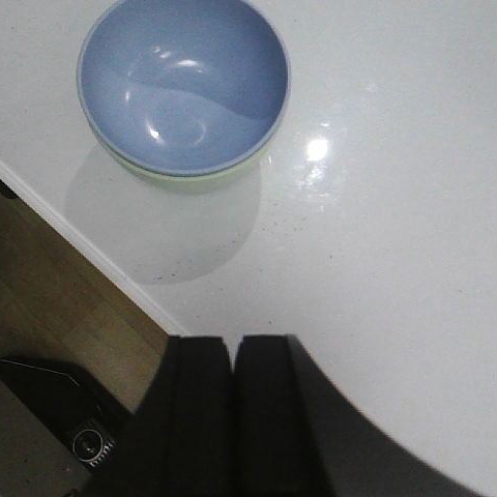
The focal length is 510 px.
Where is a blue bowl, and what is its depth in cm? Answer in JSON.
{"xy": [183, 78], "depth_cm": 39.2}
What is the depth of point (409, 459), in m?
0.074
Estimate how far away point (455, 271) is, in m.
0.366
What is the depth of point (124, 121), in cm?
37.2
